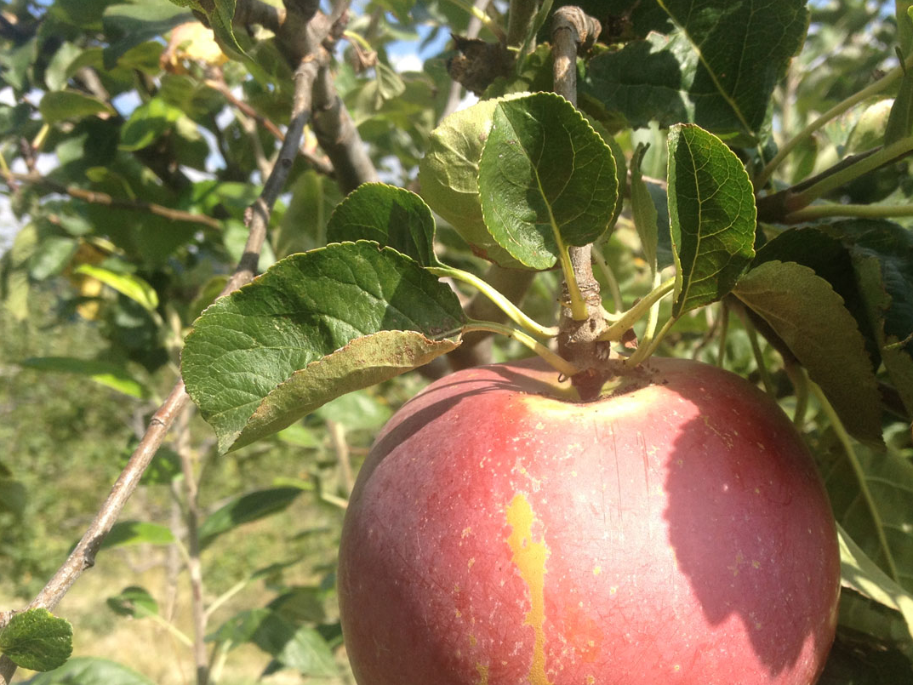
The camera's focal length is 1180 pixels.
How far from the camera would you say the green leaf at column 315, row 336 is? About 19.0 cm
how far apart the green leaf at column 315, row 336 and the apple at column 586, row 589 About 5.9 cm
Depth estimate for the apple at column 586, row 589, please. About 18.2 cm
